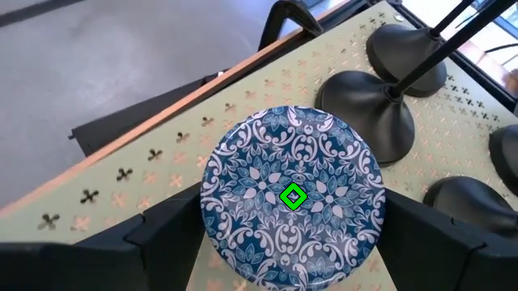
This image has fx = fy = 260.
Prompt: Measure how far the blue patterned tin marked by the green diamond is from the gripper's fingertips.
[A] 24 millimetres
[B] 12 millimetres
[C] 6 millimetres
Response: [A] 24 millimetres

